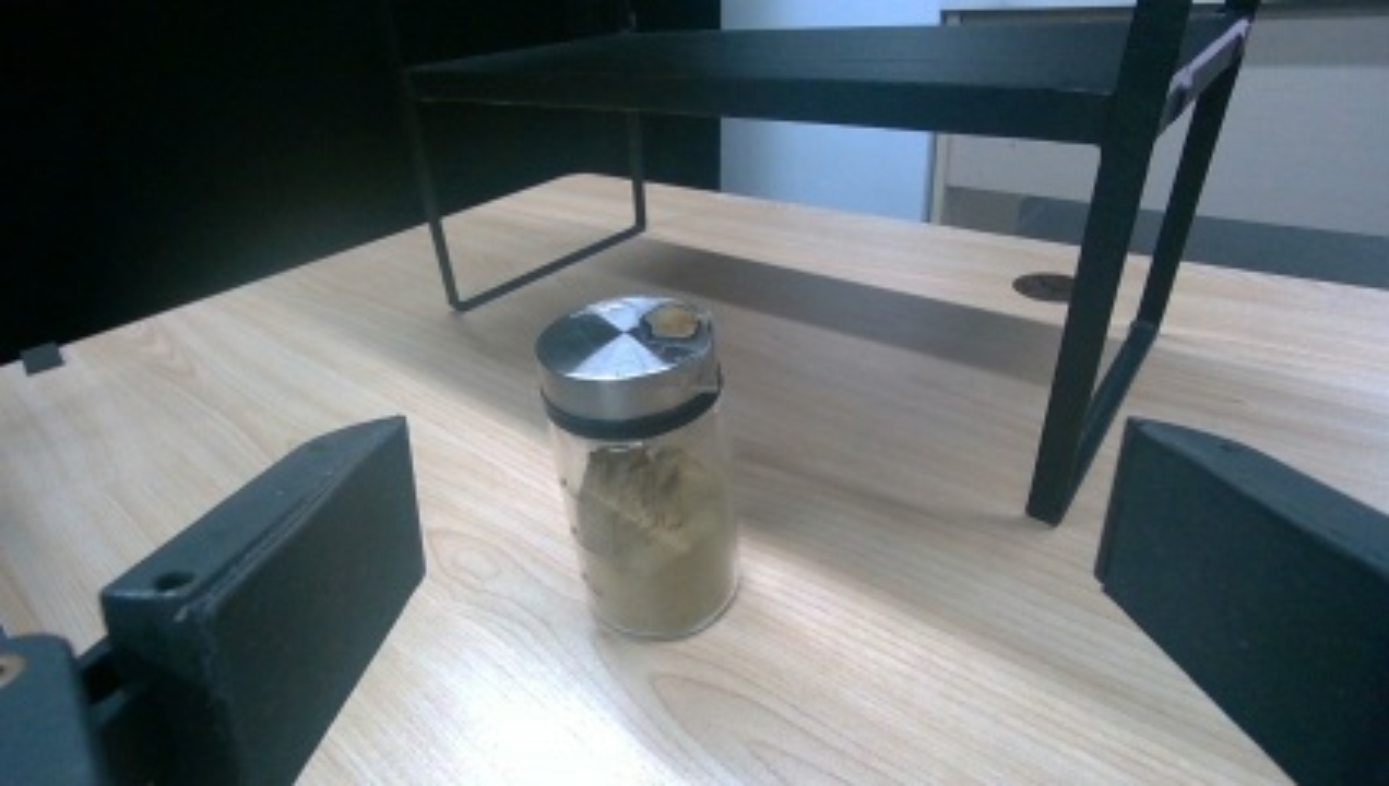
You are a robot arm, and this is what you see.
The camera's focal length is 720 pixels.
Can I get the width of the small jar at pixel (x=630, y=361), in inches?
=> 2.6
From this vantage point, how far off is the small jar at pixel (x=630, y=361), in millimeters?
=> 270
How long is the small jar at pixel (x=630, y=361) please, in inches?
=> 5.8
